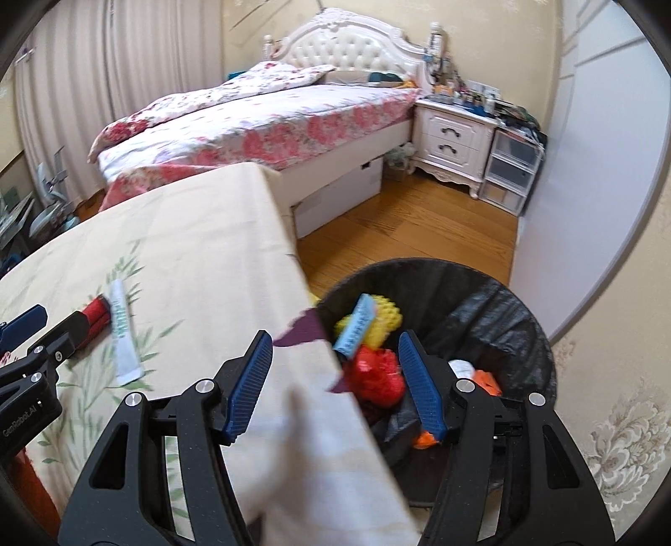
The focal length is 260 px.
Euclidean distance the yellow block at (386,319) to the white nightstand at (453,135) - 61.3 in.
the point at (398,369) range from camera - 10.6 in.
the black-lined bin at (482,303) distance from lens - 10.8 in.
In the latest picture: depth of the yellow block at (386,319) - 11.2 in.
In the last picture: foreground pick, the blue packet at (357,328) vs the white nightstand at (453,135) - The blue packet.
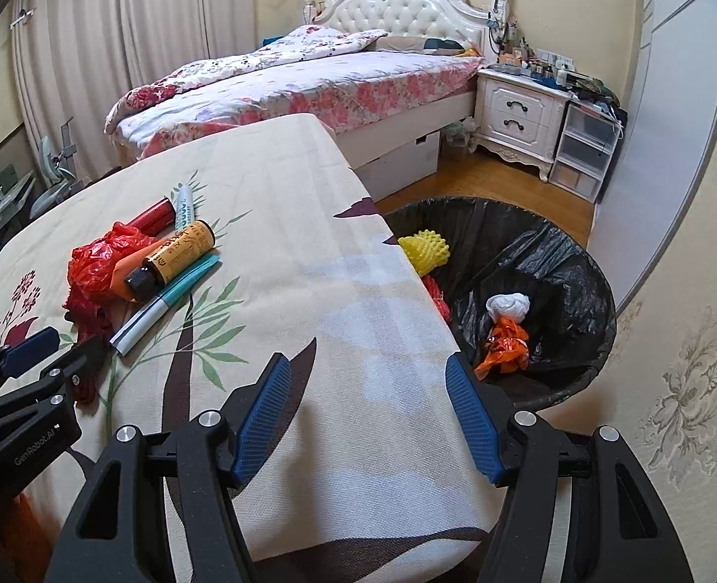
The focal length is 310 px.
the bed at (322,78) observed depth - 30.7 in.
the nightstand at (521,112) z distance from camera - 50.7 in.
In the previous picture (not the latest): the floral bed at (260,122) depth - 26.9 in.
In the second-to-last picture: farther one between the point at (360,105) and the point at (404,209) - The point at (404,209).
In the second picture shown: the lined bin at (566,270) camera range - 11.2 in.
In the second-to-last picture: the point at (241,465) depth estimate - 3.9 in.
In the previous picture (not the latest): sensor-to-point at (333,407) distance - 4.9 in.
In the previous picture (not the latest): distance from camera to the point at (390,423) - 9.1 in.
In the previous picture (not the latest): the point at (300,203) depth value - 41.6 in.
